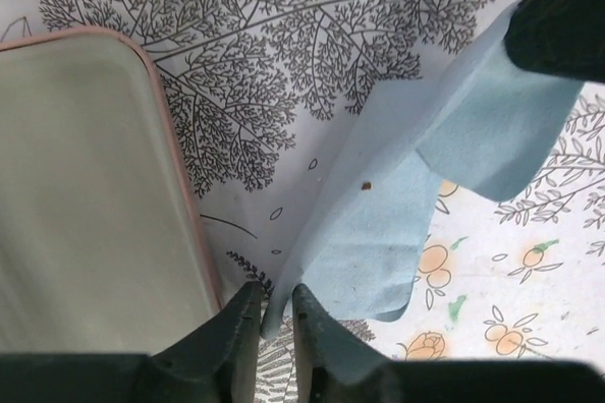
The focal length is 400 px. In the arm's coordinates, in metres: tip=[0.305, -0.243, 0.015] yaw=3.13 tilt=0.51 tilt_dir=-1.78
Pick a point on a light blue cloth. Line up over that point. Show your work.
Light blue cloth: pixel (479, 126)
Spot straight below the gripper: (275, 291)
Error right in the image ≈ 0.058 m
Error up in the image ≈ 0.063 m
Image right, in the arm's axes = (cos(yaw), sin(yaw)) = (cos(3.13), sin(3.13)) = (-1.000, 0.012)
Image up, in the arm's axes = (-sin(yaw), cos(yaw)) = (-0.012, -1.000)
Move = error right × image right + error up × image up = 0.058 × (-1.000, 0.012) + 0.063 × (-0.012, -1.000) = (-0.059, -0.062) m
New position = tip + move = (0.305, -0.243) + (-0.059, -0.062) = (0.246, -0.305) m
Length of the move = √((-0.059)² + (-0.062)²) = 0.086 m
Lined up before the move (within 0.02 m)? 0.086 ≥ 0.02, so no
